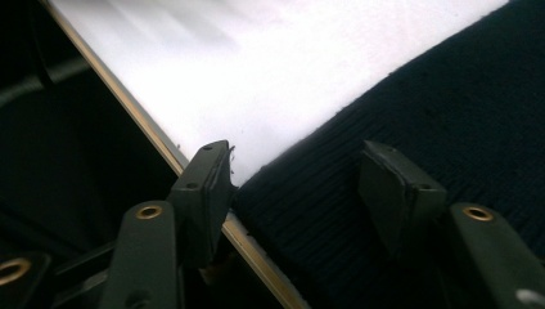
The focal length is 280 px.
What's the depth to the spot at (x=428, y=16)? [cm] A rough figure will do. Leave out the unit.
20
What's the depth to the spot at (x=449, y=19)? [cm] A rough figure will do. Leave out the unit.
20
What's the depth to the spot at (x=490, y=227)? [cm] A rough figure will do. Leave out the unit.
6
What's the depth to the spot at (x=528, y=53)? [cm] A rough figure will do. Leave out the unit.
17
